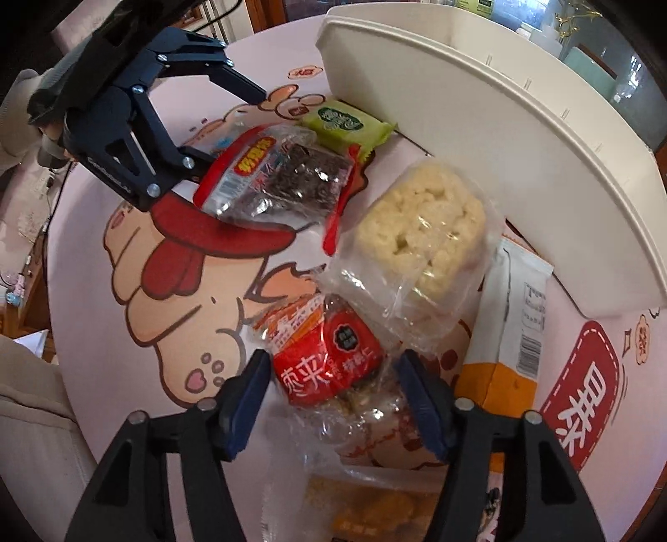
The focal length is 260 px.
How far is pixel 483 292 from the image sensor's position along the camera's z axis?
0.394 feet

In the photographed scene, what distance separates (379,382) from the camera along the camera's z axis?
103 millimetres

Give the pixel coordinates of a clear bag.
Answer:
(421, 225)

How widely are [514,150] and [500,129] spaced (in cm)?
1.4

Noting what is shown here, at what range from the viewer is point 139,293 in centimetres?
14.5

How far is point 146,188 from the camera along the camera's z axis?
0.303 feet

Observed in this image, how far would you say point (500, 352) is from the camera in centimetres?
9.9

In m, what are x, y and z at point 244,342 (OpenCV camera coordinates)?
(-0.050, 0.031, 0.132)

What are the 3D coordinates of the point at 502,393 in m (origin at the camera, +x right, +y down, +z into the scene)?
(0.076, 0.048, 0.090)

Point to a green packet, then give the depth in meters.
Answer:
[346, 125], 0.152 meters

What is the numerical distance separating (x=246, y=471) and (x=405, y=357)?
4.33 inches

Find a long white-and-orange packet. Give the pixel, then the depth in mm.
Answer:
(513, 317), 105 mm

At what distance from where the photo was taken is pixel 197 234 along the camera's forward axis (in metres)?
0.154

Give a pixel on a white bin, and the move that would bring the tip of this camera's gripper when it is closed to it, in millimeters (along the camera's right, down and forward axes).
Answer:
(480, 138), offset (83, -122, -19)

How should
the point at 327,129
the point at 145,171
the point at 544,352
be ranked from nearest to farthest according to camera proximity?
the point at 145,171 < the point at 544,352 < the point at 327,129

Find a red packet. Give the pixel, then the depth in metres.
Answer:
(329,367), 0.094 metres

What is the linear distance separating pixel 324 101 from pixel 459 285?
19.7cm

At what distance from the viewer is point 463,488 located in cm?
4.0

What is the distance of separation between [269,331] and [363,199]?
0.319 ft

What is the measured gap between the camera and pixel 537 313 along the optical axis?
0.107m

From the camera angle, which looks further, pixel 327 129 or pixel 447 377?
pixel 327 129

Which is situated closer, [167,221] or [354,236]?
[354,236]
